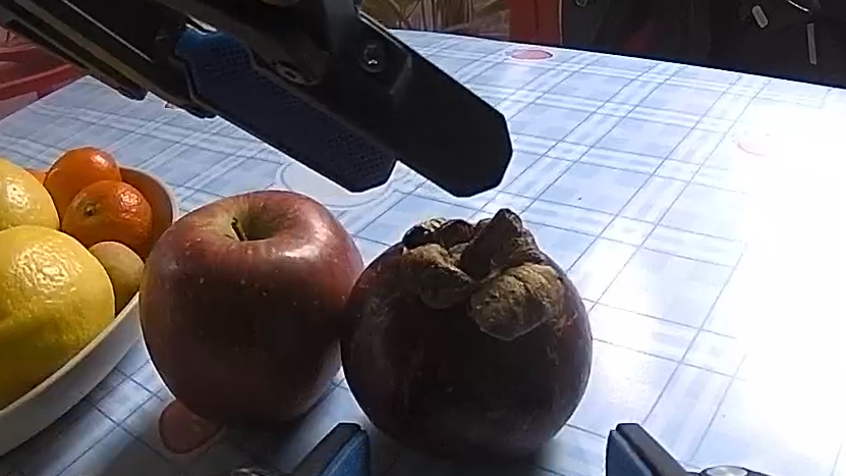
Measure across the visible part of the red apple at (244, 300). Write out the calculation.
Real size ≈ 6.7 cm
Opposite edges: (217, 422), (270, 191)
Size in the image = √((270 − 217)² + (422 − 191)²) = 237 px
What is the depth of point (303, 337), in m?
0.195
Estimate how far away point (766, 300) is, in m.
0.260
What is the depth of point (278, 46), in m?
0.125
